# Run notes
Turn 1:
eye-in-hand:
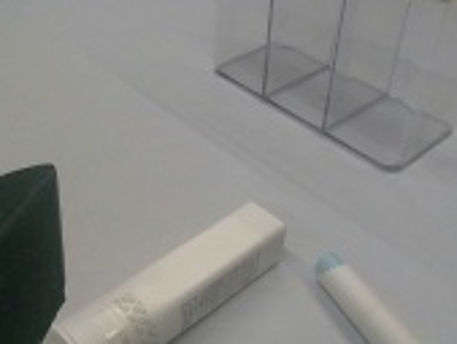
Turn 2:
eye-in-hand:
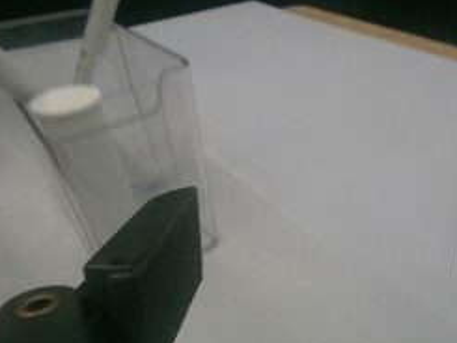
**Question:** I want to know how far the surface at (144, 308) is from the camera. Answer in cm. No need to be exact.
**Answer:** 7 centimeters

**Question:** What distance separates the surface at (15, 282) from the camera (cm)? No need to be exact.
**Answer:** 22 centimeters

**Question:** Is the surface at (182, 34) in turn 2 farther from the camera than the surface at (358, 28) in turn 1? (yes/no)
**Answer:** yes

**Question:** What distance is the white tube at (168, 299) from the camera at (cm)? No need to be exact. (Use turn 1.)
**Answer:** 18 centimeters

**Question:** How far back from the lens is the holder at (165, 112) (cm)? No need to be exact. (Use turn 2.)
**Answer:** 17 centimeters

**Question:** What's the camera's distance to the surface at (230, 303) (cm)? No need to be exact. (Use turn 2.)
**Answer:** 19 centimeters

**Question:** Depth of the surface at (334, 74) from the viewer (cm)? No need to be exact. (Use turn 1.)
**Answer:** 27 centimeters

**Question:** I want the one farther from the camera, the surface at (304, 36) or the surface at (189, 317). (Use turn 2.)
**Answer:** the surface at (304, 36)

